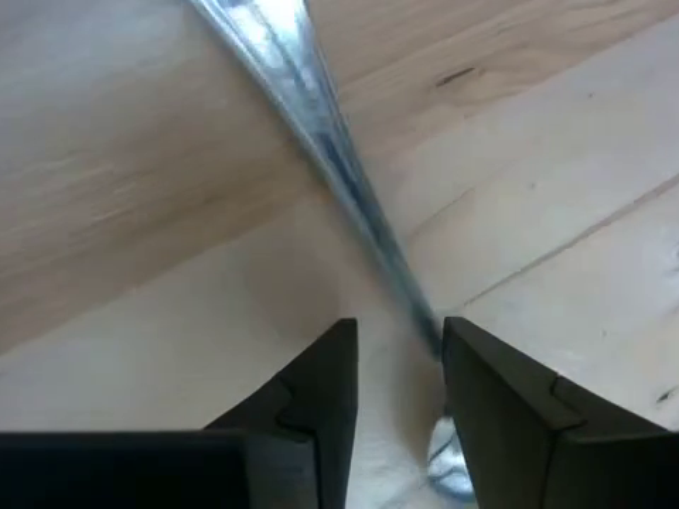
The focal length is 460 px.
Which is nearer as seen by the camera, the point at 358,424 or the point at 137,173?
the point at 137,173

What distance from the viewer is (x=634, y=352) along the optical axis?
0.14 metres

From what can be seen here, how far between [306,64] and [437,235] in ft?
0.16

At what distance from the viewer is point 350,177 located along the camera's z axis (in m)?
0.10

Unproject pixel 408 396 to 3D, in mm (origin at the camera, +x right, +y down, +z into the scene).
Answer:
(19, 38, 122)

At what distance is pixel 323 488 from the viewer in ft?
0.20

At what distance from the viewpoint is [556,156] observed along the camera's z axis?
118 mm

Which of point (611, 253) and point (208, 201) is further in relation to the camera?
point (611, 253)

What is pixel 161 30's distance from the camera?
0.09 meters

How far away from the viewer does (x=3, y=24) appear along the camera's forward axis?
0.08 meters

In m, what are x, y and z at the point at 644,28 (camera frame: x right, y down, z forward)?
(0.082, -0.060, 0.117)

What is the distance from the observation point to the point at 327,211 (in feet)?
0.34

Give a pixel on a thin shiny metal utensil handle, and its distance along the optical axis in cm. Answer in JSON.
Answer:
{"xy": [333, 156], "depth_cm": 10.1}

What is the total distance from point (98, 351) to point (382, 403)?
0.223ft

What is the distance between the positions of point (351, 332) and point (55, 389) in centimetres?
6.2

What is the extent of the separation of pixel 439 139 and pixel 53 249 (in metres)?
0.09

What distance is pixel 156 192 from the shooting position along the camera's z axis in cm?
9.3

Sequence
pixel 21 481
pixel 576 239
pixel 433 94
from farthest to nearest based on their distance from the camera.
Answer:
1. pixel 576 239
2. pixel 433 94
3. pixel 21 481
